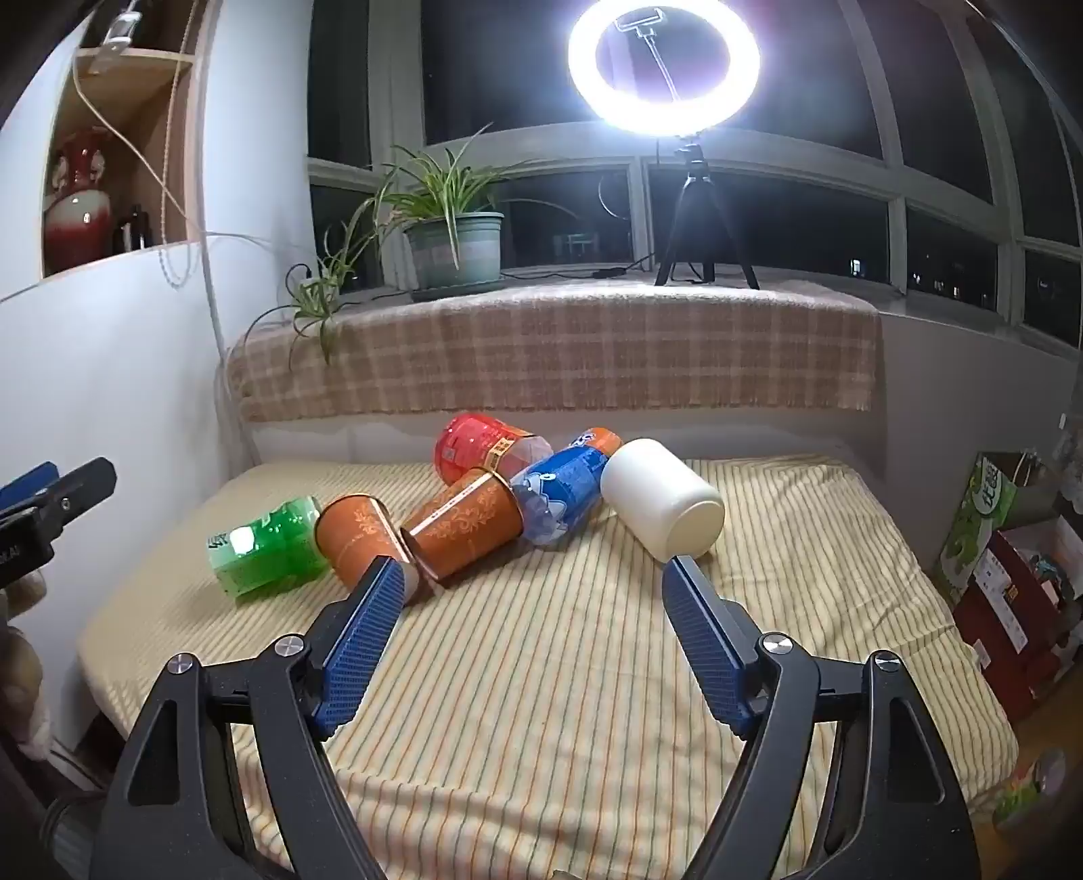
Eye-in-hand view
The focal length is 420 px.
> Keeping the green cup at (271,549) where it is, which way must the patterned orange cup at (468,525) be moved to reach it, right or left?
left
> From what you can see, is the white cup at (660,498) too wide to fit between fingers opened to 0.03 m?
yes
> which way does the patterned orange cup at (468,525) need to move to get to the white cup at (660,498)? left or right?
right
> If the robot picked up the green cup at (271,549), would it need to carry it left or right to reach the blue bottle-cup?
right
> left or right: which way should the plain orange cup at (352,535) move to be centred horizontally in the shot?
right
